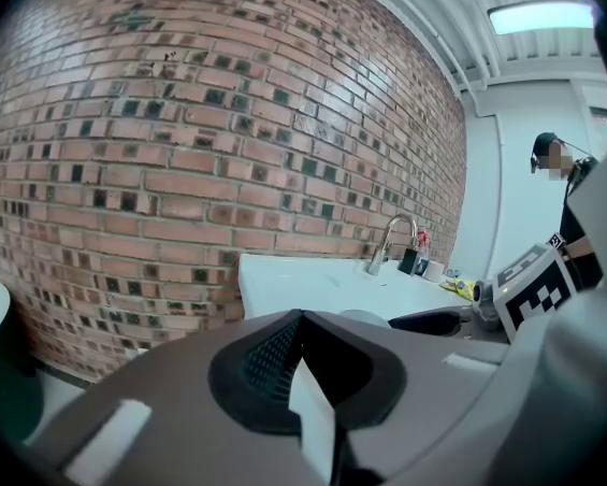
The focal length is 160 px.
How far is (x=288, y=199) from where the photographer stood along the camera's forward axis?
0.458 m

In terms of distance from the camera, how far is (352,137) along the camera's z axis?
493mm

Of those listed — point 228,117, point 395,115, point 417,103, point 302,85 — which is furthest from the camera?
point 417,103

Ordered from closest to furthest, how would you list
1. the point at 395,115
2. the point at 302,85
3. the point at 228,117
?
the point at 228,117, the point at 302,85, the point at 395,115

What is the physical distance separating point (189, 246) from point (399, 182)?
848 millimetres

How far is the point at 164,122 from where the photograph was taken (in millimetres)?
258

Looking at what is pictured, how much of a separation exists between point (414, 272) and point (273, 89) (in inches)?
37.49

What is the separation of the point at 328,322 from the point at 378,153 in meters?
0.685

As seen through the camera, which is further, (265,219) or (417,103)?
(417,103)

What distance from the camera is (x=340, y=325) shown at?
89mm

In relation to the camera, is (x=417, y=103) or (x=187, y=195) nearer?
(x=187, y=195)

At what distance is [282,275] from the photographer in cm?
44.8

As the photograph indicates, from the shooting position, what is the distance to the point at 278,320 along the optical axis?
0.095 metres

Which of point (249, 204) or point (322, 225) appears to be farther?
point (322, 225)

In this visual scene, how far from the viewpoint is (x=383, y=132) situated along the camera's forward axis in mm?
546

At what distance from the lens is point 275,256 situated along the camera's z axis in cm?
48.7

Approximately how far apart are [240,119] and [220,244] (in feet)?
1.112

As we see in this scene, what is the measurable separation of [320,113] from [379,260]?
1.878ft

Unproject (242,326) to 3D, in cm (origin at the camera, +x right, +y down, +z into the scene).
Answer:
(-3.5, 4.9, 8.6)

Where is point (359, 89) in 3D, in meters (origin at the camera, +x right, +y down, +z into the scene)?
(0.218, -0.580, 0.449)

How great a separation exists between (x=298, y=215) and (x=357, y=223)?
0.251 metres

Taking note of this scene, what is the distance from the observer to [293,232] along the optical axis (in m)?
0.496

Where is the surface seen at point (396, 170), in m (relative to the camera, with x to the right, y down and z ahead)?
(0.426, -0.323, 0.633)
